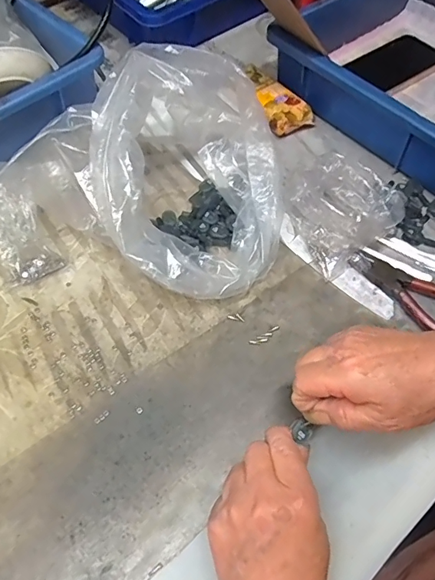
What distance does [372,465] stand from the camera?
12.90 inches

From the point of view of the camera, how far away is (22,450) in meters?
0.339

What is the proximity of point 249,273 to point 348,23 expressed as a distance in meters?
0.472

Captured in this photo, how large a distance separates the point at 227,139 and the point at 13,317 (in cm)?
26.9

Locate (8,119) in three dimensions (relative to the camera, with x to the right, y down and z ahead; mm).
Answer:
(-212, -173, 449)

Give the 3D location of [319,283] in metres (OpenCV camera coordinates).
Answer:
(0.096, -0.006, 0.415)

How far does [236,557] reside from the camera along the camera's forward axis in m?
0.260

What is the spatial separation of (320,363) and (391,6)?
1.892 feet

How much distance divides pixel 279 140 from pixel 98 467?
1.297ft

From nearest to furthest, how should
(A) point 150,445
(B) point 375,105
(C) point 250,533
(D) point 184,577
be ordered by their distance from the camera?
(C) point 250,533 → (D) point 184,577 → (A) point 150,445 → (B) point 375,105

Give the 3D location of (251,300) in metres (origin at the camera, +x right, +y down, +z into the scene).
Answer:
(0.031, 0.010, 0.409)

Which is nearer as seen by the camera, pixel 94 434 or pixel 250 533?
pixel 250 533

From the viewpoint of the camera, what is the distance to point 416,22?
2.032 ft

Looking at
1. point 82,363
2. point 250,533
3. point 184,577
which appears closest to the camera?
point 250,533

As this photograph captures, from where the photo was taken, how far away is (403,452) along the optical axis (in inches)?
12.92

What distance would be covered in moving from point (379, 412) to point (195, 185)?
1.009 feet

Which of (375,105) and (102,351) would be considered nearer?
(102,351)

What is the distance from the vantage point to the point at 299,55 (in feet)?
1.599

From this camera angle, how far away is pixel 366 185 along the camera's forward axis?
42.9 centimetres

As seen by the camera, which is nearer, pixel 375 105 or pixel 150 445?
pixel 150 445

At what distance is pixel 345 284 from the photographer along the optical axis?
1.377 feet

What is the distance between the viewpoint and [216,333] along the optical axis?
390 mm

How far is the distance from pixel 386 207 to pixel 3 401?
382 millimetres
